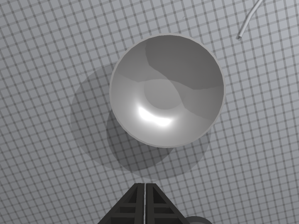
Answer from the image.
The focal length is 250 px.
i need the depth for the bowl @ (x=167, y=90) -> ~40.9 centimeters
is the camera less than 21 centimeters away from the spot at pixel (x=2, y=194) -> no
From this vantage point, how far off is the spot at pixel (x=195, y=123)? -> ~39.8 centimeters
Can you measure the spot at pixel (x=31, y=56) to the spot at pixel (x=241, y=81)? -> ~34.9 centimeters
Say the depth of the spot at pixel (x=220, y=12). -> ~38.2 centimeters
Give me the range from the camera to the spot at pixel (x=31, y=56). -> ~40.1 centimeters
